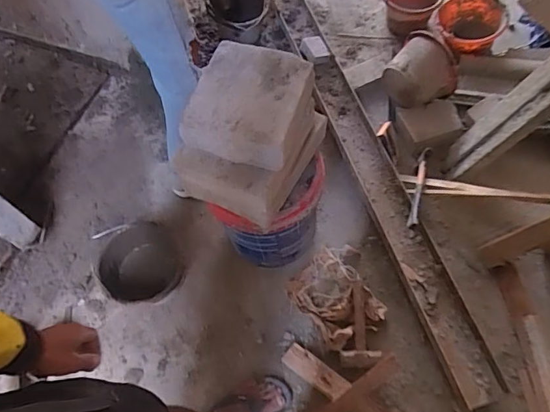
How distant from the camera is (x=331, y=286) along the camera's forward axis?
1.329 meters

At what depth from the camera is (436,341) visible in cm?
122.8

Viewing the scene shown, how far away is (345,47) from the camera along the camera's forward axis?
5.961 feet

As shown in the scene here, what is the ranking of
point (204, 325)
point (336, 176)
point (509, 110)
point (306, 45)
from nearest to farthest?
1. point (509, 110)
2. point (204, 325)
3. point (336, 176)
4. point (306, 45)

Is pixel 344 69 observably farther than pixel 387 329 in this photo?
Yes

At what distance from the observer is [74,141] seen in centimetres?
167.8

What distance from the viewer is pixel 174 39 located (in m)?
1.127

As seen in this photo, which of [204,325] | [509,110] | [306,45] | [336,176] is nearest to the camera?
[509,110]

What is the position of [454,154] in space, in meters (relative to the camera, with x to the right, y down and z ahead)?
(0.567, -0.163, 1.432)

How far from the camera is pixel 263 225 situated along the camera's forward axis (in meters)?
1.065

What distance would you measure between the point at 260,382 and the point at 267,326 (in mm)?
155

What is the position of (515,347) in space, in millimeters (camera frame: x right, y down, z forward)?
(655, 388, 1230)

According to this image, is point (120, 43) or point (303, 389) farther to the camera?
point (120, 43)

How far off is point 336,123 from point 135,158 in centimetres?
70.8

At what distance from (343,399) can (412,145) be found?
822 mm

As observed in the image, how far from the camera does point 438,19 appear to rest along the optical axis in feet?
5.573

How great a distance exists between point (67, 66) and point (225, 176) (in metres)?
1.407

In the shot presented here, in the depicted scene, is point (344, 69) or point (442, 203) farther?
point (344, 69)

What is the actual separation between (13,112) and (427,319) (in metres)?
1.646

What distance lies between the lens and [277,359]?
126.5 cm

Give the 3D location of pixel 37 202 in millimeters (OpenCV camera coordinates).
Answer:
(-798, -12, 1593)

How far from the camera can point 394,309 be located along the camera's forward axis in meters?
1.297

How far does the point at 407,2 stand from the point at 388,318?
1.202 meters
